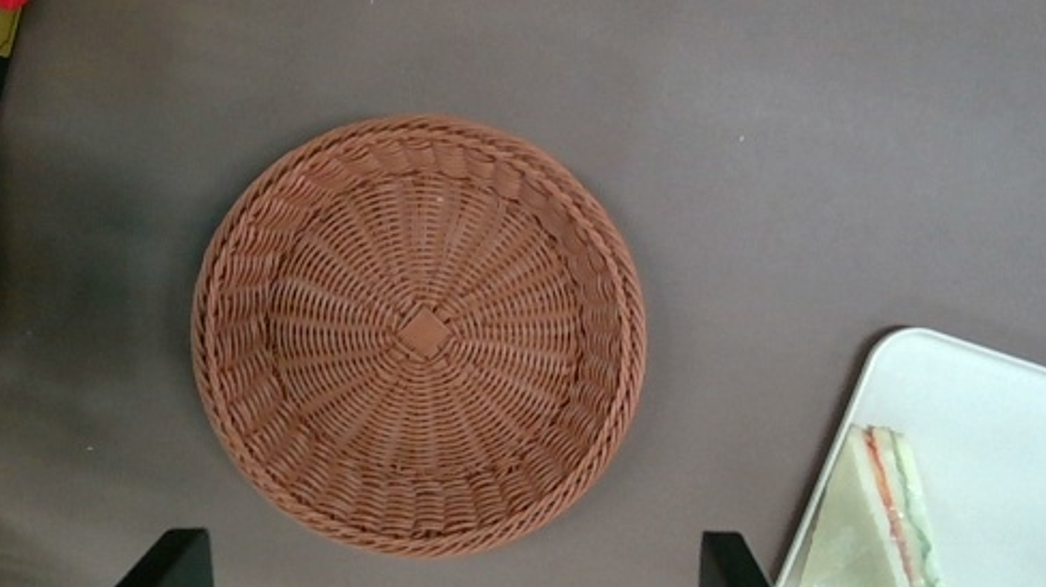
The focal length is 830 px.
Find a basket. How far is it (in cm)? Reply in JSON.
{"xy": [421, 341], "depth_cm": 57.6}
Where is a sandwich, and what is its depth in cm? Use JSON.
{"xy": [869, 575], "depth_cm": 55.4}
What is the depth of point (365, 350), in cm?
57.8
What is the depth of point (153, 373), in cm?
59.5
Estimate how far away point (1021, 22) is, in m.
0.563
